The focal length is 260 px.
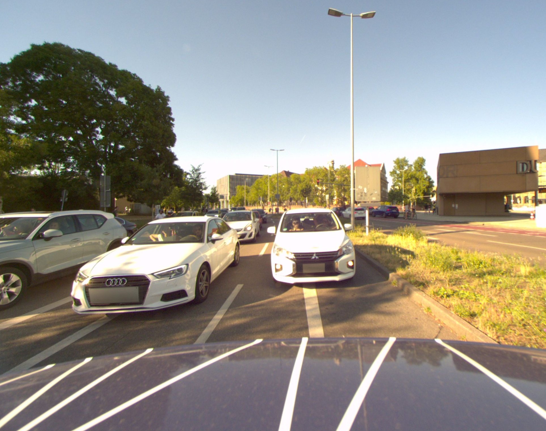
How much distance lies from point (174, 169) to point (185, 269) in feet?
111

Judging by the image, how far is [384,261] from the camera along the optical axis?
6.74m

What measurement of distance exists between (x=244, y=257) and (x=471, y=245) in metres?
9.18

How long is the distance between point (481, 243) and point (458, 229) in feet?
20.1

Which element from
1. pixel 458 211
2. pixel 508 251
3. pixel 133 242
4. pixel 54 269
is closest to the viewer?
pixel 133 242

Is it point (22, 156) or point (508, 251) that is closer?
point (508, 251)

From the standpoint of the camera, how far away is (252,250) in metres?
10.3

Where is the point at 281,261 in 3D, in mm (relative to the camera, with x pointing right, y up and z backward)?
(202, -840, -4751)

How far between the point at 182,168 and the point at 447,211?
3638 centimetres

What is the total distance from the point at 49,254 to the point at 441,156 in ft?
111

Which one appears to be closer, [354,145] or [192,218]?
[354,145]

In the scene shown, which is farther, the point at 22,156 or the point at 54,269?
the point at 22,156

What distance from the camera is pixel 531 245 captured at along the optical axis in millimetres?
8992

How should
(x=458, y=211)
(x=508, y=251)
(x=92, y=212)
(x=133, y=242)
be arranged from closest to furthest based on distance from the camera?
(x=133, y=242) < (x=508, y=251) < (x=458, y=211) < (x=92, y=212)

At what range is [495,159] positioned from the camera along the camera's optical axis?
25155mm

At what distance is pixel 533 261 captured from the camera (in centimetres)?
651

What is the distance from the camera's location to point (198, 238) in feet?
19.3

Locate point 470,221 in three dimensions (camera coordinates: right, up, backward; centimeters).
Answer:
(1904, -59, -2260)

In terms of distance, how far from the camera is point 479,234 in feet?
41.4

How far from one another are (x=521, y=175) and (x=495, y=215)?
5912 mm

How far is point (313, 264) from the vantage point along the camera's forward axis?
449 centimetres

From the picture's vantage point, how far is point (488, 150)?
25482 millimetres

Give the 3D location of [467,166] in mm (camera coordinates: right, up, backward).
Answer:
(22242, 5577, -26650)
